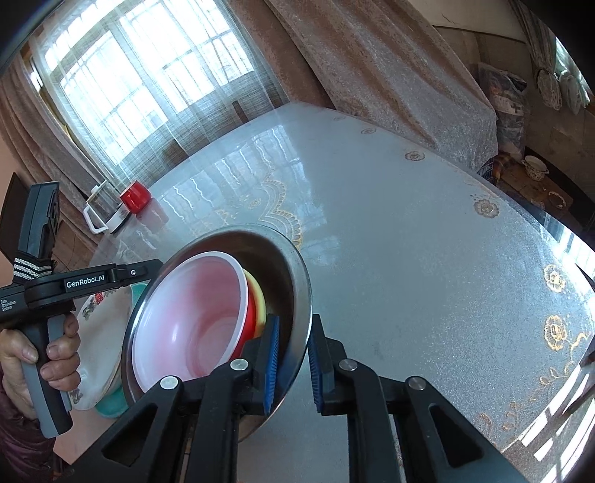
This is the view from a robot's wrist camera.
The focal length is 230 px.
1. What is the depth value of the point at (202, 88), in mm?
779
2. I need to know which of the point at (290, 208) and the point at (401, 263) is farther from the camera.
point at (290, 208)
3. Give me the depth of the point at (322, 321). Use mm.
163
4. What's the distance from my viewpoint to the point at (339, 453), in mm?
99
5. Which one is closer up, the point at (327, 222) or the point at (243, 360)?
point at (243, 360)
